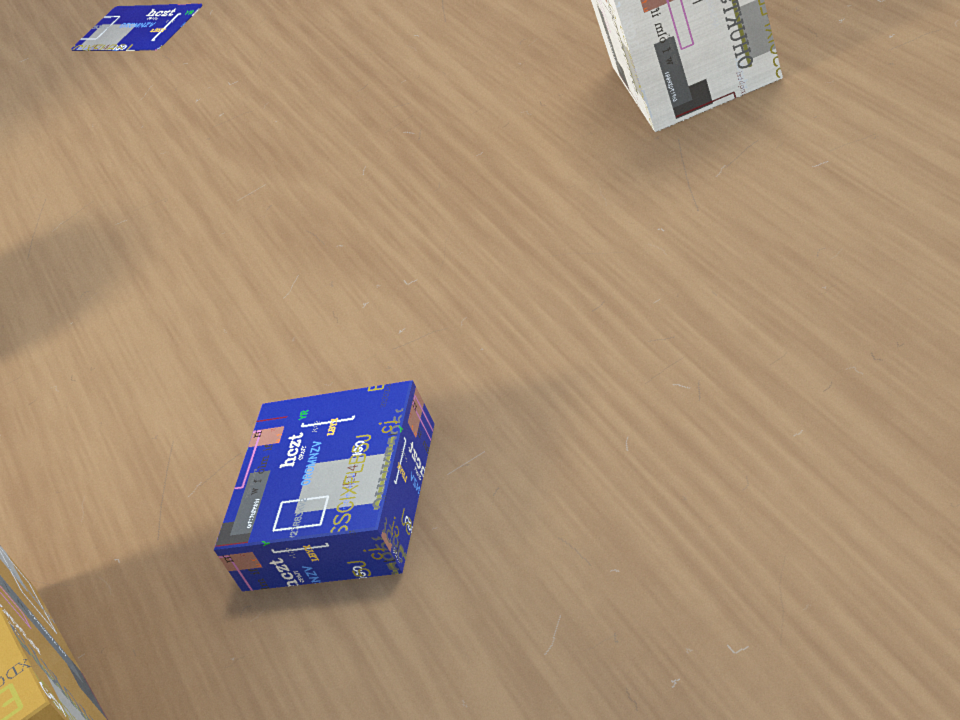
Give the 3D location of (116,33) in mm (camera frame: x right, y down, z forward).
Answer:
(-249, -224, 1038)

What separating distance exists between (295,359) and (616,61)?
22.7 centimetres

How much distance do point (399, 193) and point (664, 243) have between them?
0.535 feet

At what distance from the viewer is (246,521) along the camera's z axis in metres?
0.587

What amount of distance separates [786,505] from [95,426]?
1.112 ft

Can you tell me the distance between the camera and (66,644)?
0.609 metres

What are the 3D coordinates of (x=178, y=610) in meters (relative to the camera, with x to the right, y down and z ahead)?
(-0.120, 0.100, 0.604)

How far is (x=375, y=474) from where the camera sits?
1.910ft

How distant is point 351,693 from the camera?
0.543m

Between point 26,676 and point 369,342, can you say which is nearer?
point 26,676

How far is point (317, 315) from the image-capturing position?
72.0 centimetres

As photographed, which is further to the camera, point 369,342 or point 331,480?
point 369,342

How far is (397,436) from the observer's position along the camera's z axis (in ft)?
1.950

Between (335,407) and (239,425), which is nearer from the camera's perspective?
(335,407)

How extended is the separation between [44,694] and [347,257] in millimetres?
329

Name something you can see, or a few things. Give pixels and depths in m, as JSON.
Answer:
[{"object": "card", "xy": [137, 27], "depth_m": 1.034}]

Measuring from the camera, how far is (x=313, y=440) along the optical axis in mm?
609

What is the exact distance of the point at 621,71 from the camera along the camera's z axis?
2.513 ft
